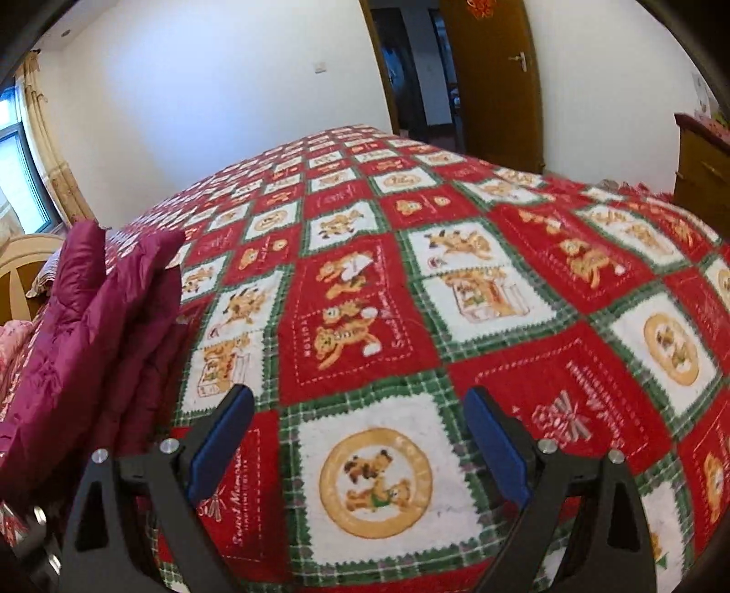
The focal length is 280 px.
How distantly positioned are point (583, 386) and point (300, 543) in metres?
0.16

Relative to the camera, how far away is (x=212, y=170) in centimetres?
176.5

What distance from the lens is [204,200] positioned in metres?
0.66

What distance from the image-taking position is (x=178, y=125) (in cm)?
144.0

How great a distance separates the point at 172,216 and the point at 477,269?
0.82 metres

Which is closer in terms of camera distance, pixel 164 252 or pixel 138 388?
pixel 138 388

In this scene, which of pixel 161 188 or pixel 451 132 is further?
pixel 451 132

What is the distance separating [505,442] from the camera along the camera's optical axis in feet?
0.23

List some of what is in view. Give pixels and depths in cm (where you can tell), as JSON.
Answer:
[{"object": "wooden dresser", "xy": [703, 169]}, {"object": "jacket", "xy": [91, 319]}, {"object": "open brown door", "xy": [493, 82]}, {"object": "white wall", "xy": [205, 114], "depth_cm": 147.0}]

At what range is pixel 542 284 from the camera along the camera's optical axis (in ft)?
0.53

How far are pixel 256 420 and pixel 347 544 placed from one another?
89 mm

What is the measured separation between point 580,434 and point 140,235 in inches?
40.29

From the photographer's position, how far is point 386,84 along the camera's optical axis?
1659 millimetres

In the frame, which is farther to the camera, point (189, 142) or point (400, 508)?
point (189, 142)

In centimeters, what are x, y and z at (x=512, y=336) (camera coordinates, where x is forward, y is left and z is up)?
(14.2, -8.9, -1.4)

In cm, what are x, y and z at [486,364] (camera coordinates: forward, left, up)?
(13.5, -6.9, -2.8)

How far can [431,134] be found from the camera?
11.080ft

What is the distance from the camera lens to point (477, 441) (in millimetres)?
92
